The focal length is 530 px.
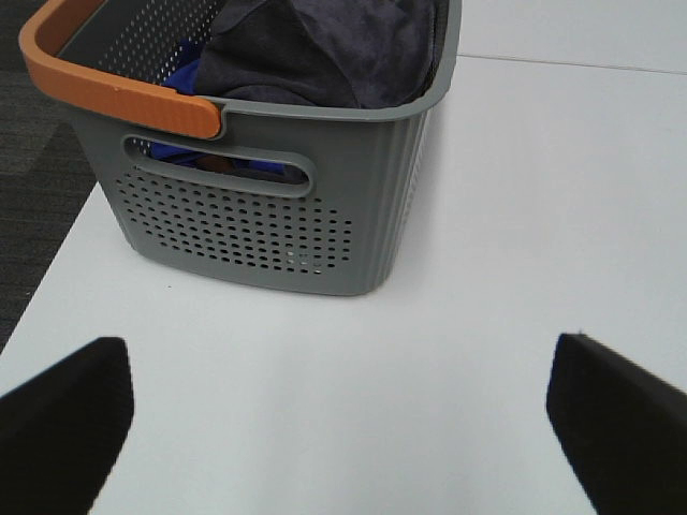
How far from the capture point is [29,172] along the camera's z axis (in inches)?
58.36

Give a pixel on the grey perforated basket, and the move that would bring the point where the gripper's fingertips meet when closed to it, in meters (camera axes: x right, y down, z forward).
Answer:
(267, 216), offset (-0.050, -0.044, 0.238)

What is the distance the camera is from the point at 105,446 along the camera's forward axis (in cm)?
10.8

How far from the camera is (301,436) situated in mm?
360

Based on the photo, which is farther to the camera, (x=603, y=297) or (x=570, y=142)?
(x=570, y=142)

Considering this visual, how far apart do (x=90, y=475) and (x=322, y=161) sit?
23.2 centimetres

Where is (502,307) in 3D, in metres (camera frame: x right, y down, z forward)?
(0.132, 0.060, 0.435)

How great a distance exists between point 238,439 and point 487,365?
188mm

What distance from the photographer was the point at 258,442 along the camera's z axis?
1.168 feet

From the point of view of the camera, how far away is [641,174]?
21.70 inches

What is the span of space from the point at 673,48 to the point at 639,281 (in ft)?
1.45

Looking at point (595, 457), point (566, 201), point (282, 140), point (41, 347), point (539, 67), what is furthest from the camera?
point (539, 67)

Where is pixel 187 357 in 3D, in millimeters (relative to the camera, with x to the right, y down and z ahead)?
(-114, 92, 395)

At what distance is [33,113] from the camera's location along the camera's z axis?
1654 millimetres

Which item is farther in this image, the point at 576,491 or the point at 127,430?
the point at 576,491

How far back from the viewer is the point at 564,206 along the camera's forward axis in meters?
0.52

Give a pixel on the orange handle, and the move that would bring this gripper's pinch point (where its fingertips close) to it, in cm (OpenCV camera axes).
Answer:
[118,91], offset (-12.1, -10.9, 16.9)

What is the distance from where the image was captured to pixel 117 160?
350 millimetres

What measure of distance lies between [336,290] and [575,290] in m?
0.20
